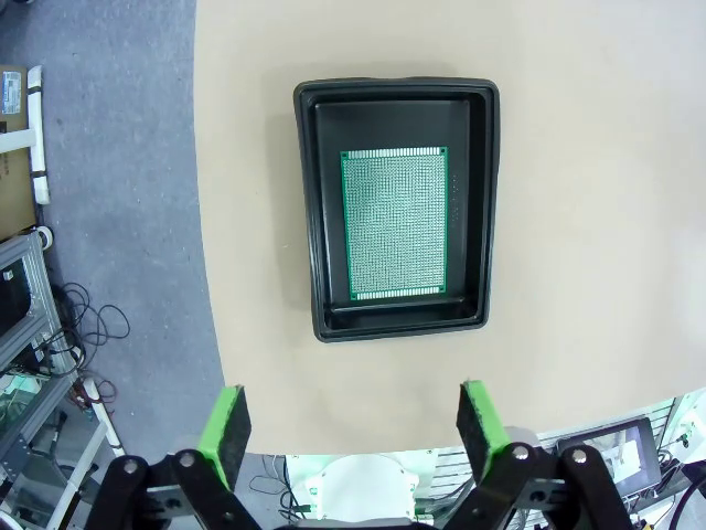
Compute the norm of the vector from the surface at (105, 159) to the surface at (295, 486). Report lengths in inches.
43.5 in.

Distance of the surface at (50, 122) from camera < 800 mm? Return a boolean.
False

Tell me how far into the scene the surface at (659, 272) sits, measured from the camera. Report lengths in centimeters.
33.7 cm.

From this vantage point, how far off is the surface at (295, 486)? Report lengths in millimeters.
588 mm.

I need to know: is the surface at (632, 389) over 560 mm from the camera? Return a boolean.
False

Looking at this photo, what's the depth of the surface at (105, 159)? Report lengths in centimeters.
106.4 cm.

